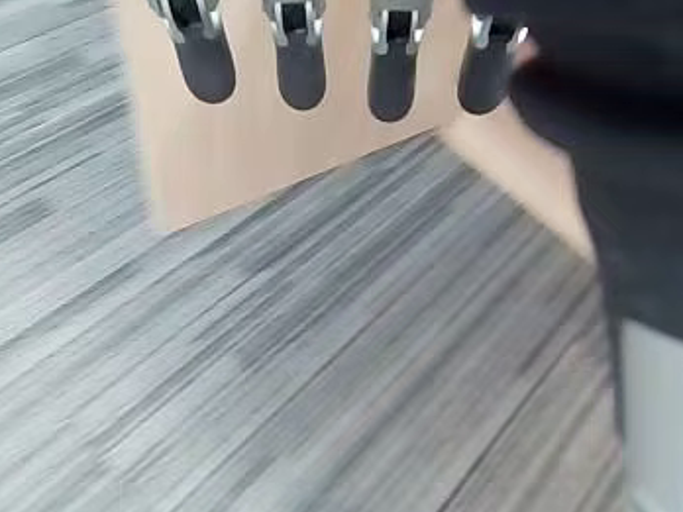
**Next, the distance between the surface at column 53, row 363 and the surface at column 577, row 271.**
49.7 cm

**hey which is further back, the surface at column 650, row 412 or the surface at column 124, row 511**
the surface at column 124, row 511

**Does the surface at column 682, row 434 sit beyond the 3.8 cm mark from the camera? Answer yes or no.**
yes

**Estimate depth: the surface at column 291, row 99.**
19.7 cm

**Could you estimate how far the surface at column 499, row 238 is from the camera?**
63.2 cm

**Depth-wise, which is further back, the surface at column 577, row 271 or the surface at column 53, row 363?**
the surface at column 577, row 271

